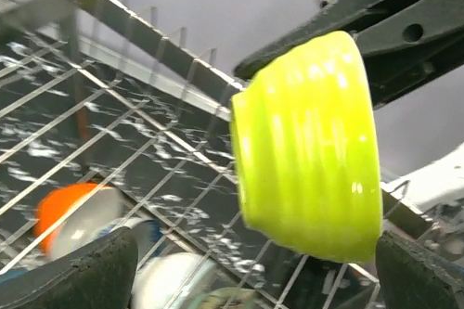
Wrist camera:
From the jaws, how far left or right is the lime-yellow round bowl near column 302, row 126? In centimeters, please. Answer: 1.7 to the right
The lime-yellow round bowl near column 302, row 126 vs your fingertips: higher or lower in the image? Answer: higher
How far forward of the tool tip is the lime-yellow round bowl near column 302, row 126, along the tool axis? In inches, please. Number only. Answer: 1.1
